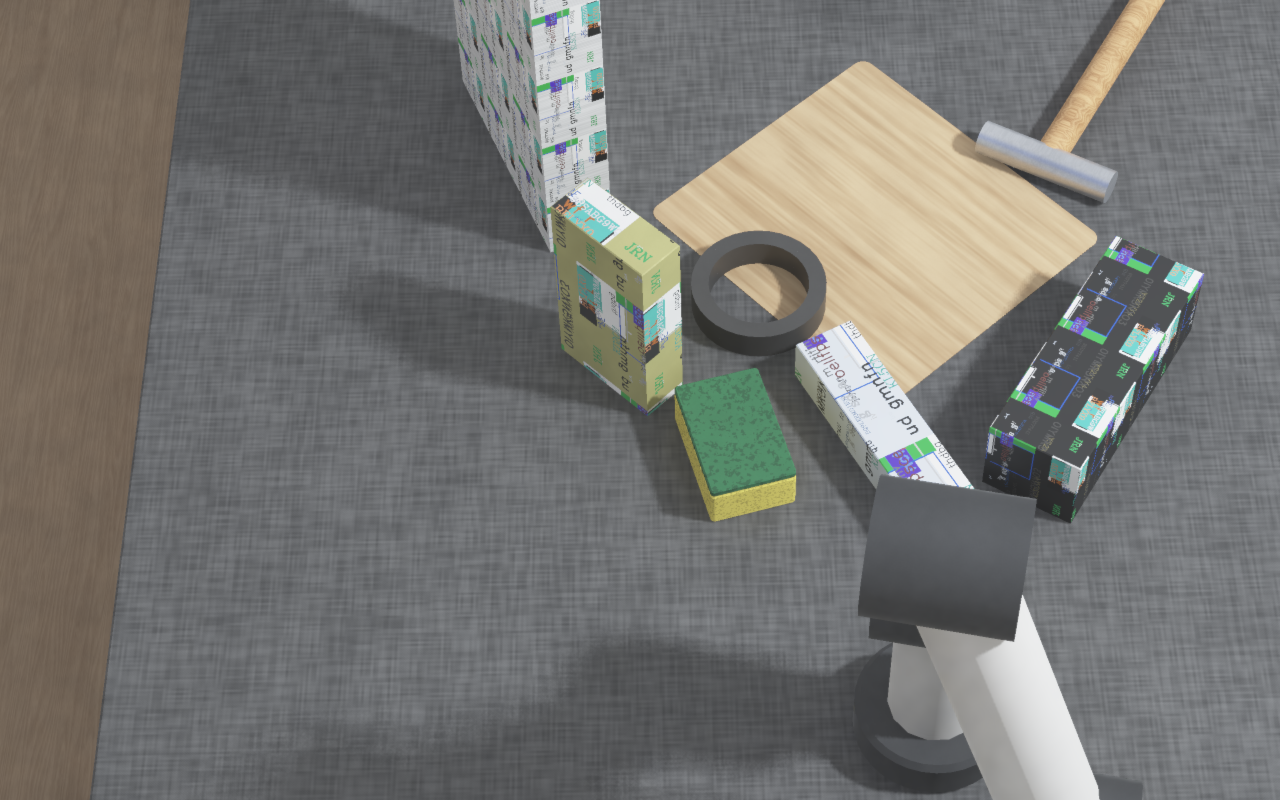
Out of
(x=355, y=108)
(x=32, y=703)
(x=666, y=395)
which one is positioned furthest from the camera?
(x=32, y=703)

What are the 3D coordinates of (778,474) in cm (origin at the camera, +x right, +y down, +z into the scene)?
(9.8, 5.3, 191.2)

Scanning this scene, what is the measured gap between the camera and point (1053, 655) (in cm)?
186.6

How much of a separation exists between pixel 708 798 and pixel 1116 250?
1.697ft

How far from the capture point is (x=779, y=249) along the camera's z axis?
6.738ft

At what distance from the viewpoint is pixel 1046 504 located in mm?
1926

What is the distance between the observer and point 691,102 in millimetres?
2174

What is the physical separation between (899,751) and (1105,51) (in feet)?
2.19

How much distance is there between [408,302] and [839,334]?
335 millimetres

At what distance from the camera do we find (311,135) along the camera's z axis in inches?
85.17

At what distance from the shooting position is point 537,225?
2099 mm

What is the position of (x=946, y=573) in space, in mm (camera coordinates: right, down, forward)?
(168, 95, 1477)

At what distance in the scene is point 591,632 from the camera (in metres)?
1.89

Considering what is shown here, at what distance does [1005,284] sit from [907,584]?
0.62 meters

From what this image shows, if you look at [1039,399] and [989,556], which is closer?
[989,556]

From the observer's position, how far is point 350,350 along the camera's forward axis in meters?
2.04

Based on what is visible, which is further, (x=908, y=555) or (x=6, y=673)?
(x=6, y=673)
